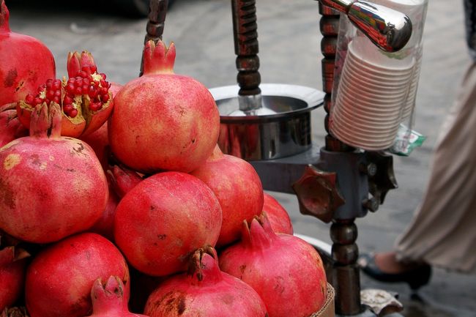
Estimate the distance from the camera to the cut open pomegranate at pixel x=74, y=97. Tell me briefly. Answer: Looks like 91.4 cm.
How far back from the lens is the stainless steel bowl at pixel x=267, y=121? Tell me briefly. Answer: Somewhere near 126.9 cm.
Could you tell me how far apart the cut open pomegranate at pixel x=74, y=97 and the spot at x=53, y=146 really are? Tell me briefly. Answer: That's roughly 6.4 cm.
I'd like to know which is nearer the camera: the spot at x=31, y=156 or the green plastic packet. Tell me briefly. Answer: The closer one is the spot at x=31, y=156.
